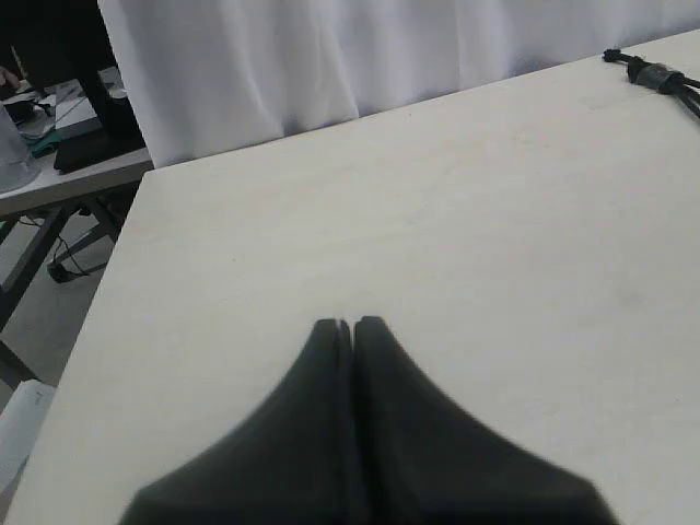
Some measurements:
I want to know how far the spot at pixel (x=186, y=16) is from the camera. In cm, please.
about 57.4 cm

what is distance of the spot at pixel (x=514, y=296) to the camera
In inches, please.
about 14.4 in

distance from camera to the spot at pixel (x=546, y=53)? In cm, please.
about 64.8 cm

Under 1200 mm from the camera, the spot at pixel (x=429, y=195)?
yes

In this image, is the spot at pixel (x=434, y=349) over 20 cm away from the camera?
yes

